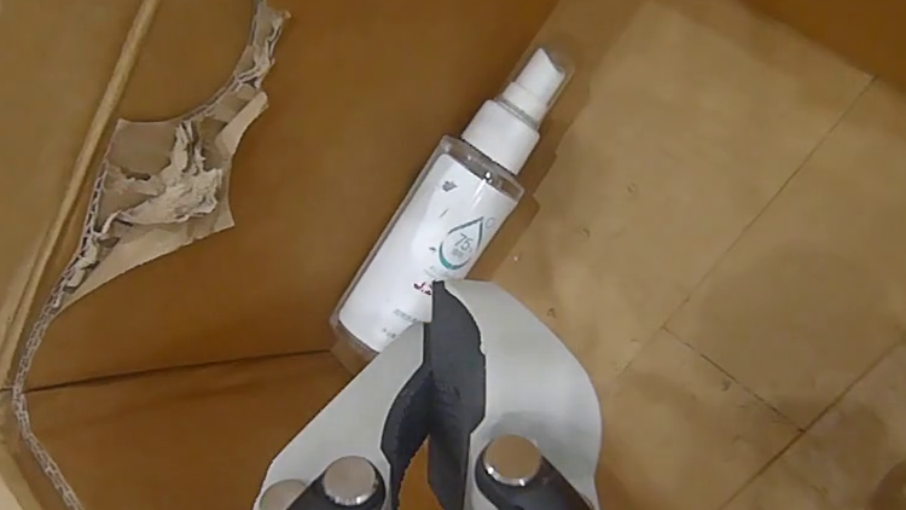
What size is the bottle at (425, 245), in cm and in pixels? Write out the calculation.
True size ≈ 13.7 cm
Endpoints: (352, 349), (558, 59)
Apparent size = √((558 − 352)² + (349 − 59)²) = 356 px
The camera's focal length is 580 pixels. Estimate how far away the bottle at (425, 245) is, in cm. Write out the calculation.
Distance = focal length × true size / apparent size = 580 × 13.7 / 356 = 22.3 cm
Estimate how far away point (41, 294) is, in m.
0.147
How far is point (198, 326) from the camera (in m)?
0.197
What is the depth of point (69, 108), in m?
0.124
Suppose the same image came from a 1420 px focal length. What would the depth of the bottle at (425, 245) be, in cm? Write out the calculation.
Distance = focal length × true size / apparent size = 1420 × 13.7 / 356 = 54.6 cm
